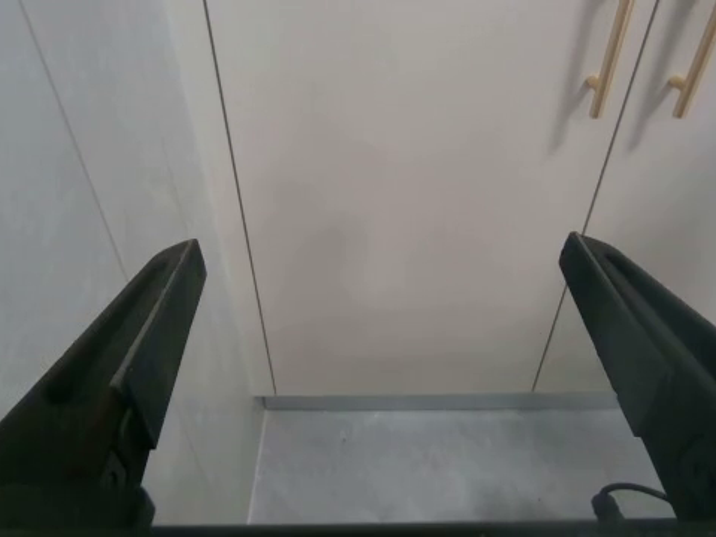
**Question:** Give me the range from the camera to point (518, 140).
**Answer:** About 0.491 metres from the camera.

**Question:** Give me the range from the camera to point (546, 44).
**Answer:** About 0.431 metres from the camera.

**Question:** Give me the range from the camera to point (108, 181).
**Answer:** About 0.286 metres from the camera.

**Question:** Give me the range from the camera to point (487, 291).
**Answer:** About 0.615 metres from the camera.

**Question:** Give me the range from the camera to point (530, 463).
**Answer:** About 0.751 metres from the camera.

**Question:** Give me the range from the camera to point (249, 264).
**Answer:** About 0.564 metres from the camera.

